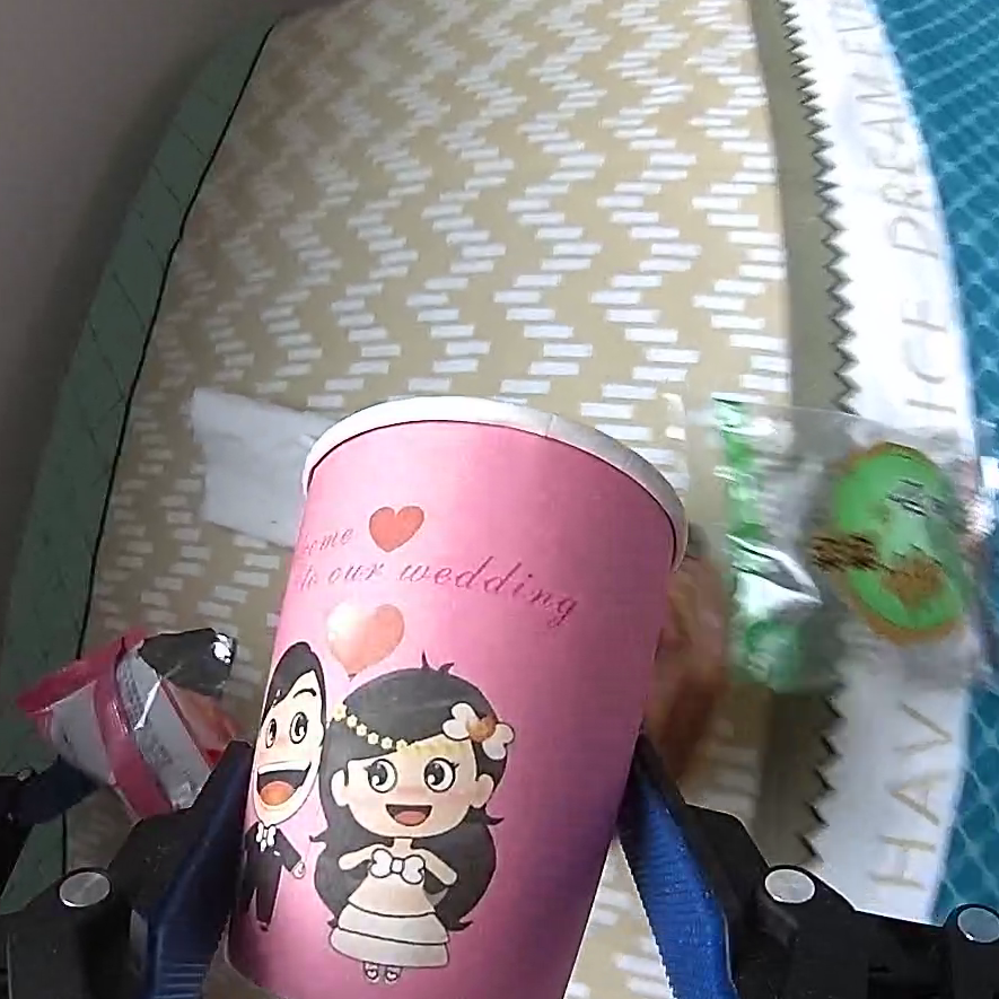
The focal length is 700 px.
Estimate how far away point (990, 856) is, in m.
0.140
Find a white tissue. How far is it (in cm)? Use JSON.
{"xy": [253, 444], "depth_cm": 24.4}
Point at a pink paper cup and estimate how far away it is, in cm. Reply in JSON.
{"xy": [484, 557], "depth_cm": 9.2}
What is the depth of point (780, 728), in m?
0.173
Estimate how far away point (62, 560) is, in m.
0.303
